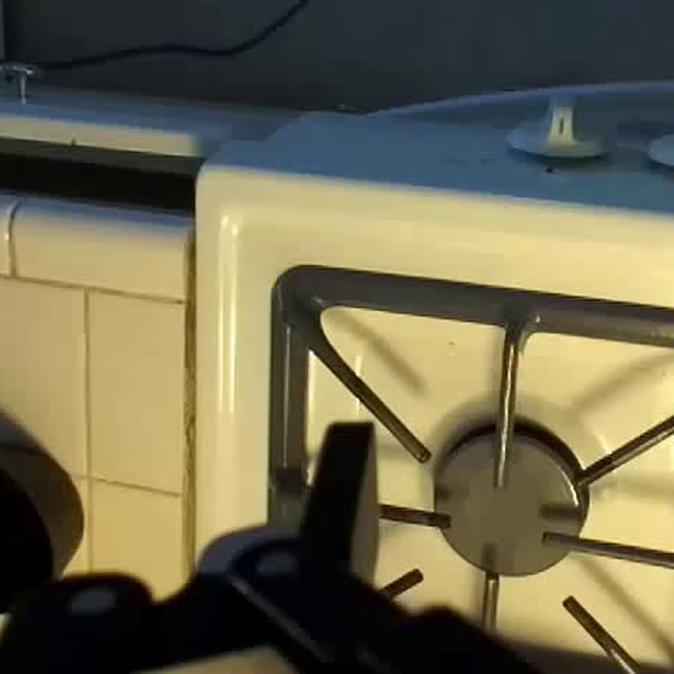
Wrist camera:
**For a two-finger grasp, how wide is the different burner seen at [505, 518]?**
Around 7.1 centimetres.

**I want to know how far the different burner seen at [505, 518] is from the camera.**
Around 54.9 centimetres.

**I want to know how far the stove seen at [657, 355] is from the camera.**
Around 52.1 centimetres.

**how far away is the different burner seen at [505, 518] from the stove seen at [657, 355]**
Around 11.8 centimetres.

